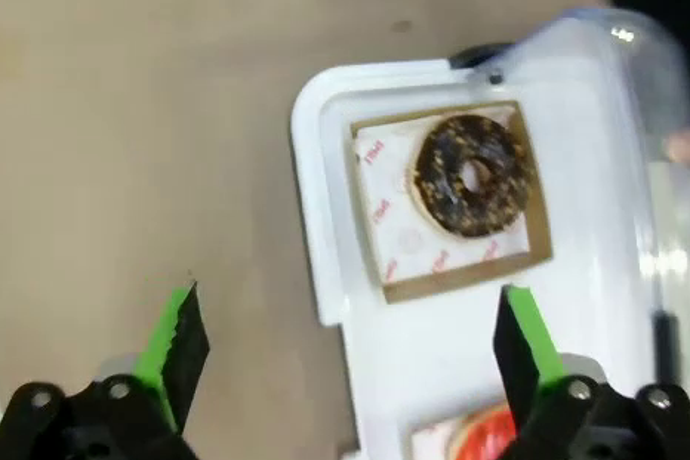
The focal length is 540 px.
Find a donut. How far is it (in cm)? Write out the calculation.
Position in the image: (464, 142)
Edges: (428, 132), (514, 218)
Span in the image = √((514 - 428)² + (218 - 132)²) = 122 px
Actual span ≈ 9.2 cm
Distance = focal length · actual span / span in the image = 540 · 9.2 / 122 = 40.7 cm
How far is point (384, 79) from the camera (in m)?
0.39
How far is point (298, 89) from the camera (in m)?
0.40
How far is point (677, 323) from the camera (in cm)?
21.5
